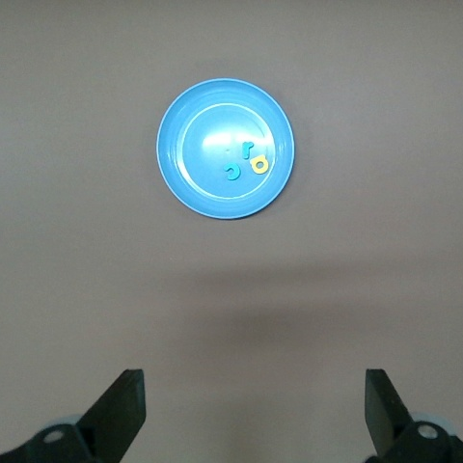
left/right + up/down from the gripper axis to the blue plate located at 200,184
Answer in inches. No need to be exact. Left: 4in / up: 4in.
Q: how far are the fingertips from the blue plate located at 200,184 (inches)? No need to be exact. ~17in.
